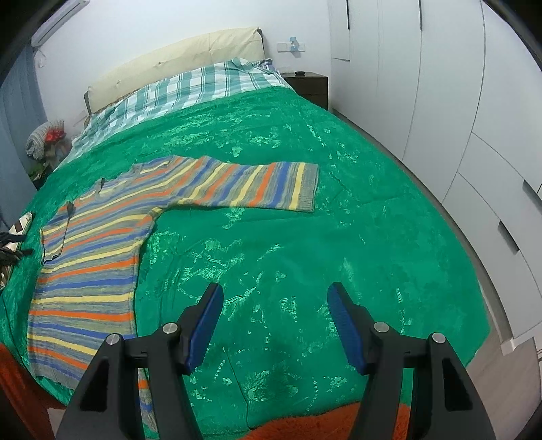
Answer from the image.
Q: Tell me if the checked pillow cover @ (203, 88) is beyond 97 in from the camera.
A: no
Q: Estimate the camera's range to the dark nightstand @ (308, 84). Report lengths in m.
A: Looks like 1.385 m.
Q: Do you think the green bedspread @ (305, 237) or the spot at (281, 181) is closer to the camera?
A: The green bedspread @ (305, 237) is nearer.
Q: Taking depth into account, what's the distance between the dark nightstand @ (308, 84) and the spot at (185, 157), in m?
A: I get 1.489 m.
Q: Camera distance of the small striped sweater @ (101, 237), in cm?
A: About 30.6 cm from the camera.
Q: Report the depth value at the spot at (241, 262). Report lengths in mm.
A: Maybe 257 mm.
